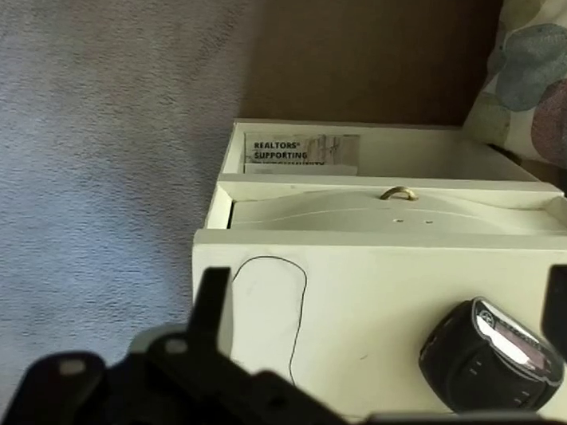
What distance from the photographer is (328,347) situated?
1.964ft

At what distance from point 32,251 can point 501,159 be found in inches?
39.32

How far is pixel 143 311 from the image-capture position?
134.9 cm

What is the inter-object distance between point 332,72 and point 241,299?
2.357ft

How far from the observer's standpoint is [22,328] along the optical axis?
1369 mm

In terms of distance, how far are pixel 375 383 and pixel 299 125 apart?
0.62 meters

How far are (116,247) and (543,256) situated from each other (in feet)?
3.16

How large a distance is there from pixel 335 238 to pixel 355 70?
0.68 meters

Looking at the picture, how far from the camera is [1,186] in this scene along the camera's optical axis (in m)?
1.26

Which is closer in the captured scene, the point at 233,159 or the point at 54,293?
the point at 233,159

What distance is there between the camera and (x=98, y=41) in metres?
1.17

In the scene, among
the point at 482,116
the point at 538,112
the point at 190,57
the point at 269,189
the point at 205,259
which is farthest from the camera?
the point at 190,57

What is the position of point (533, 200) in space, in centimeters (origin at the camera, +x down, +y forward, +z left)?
(-1.6, 75.9, -32.4)

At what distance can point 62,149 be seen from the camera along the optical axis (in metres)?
1.24

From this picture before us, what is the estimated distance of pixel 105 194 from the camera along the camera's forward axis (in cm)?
126.7

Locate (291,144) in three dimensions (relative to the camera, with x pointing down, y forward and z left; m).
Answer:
(-0.132, 1.138, -0.016)

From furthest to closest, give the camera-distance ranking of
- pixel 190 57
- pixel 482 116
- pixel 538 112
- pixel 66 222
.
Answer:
pixel 66 222
pixel 190 57
pixel 482 116
pixel 538 112

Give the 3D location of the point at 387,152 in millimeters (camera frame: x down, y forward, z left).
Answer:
(-117, 1141, -204)

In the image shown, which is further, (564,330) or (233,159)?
(233,159)

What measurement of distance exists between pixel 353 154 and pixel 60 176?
2.060ft

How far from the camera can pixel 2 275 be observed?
132.7cm

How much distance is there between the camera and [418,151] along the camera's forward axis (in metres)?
1.14
